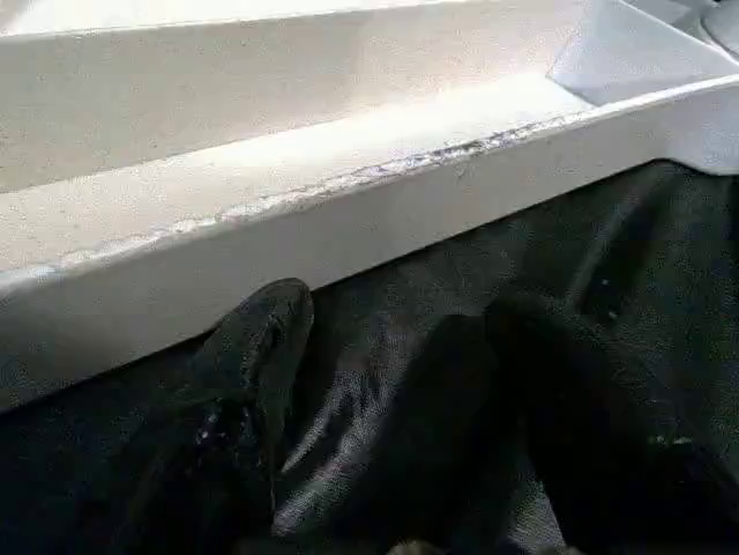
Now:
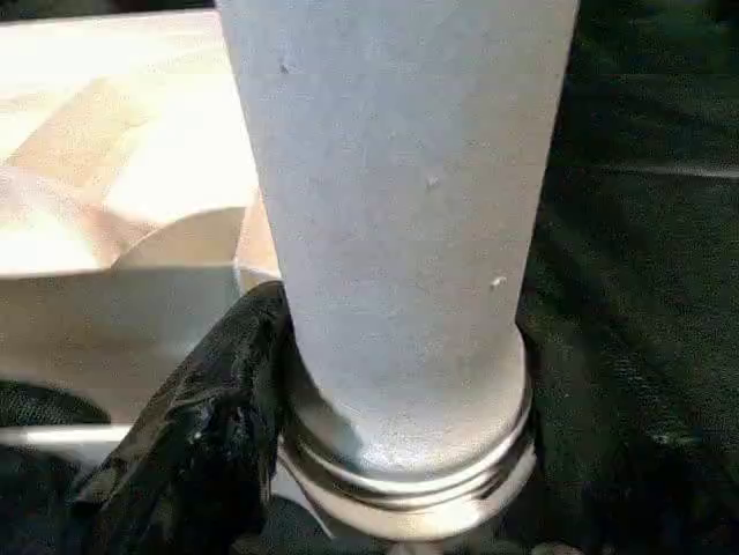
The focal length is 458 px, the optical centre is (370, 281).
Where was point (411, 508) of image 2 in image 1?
out of view
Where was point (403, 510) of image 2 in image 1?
out of view
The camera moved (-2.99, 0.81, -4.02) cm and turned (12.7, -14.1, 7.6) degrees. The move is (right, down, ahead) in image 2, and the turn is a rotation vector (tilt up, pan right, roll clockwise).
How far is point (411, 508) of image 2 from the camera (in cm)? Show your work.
In image 1: out of view, so can't triangulate
Estimated depth ≈ 8.4 cm
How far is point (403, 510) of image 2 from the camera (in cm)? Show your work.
In image 1: out of view, so can't triangulate
Estimated depth ≈ 8.4 cm
